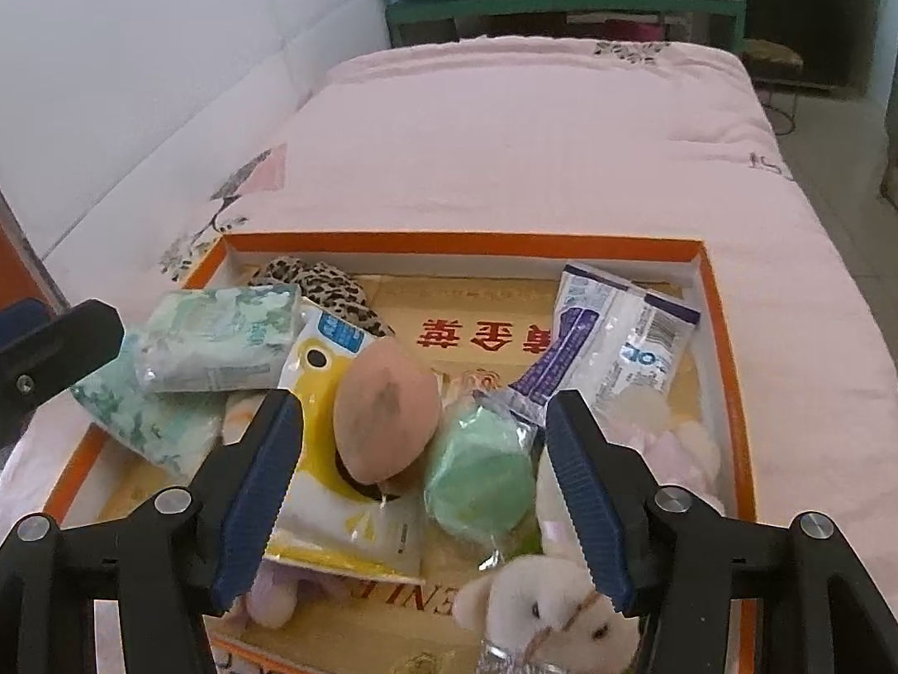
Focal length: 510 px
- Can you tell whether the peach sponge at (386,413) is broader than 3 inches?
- no
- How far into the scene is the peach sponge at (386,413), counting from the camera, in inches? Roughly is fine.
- Roughly 7 inches.
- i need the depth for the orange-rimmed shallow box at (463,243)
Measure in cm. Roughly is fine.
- The camera is 29 centimetres from the orange-rimmed shallow box at (463,243).
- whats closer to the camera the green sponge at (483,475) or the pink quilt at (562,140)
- Should be the green sponge.
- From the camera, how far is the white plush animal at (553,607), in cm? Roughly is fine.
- 11 centimetres from the camera.
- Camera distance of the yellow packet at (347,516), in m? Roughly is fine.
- About 0.17 metres.
